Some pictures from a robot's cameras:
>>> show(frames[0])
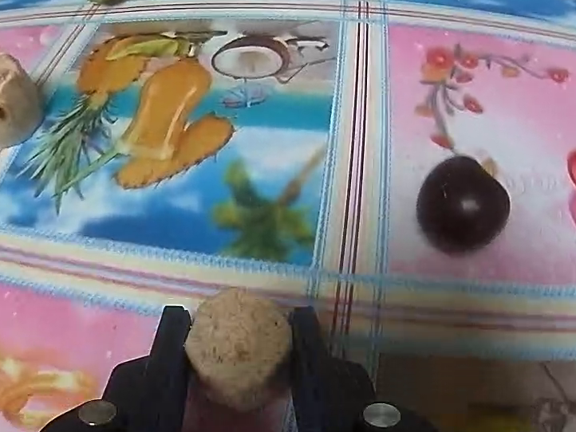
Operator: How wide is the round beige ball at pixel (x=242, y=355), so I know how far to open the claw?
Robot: 22 millimetres
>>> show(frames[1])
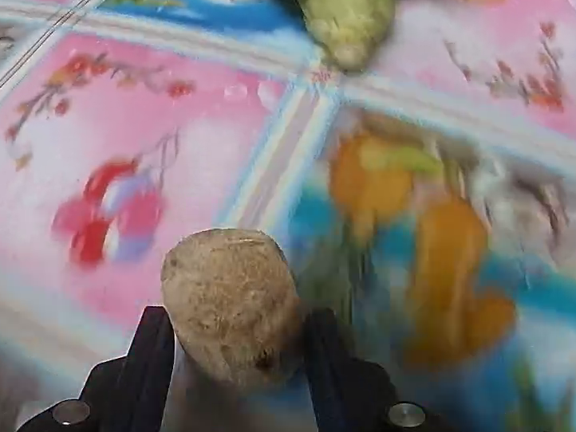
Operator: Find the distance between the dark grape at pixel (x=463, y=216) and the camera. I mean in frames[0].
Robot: 124 millimetres
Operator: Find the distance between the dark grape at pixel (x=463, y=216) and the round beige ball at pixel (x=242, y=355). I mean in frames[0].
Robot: 73 millimetres
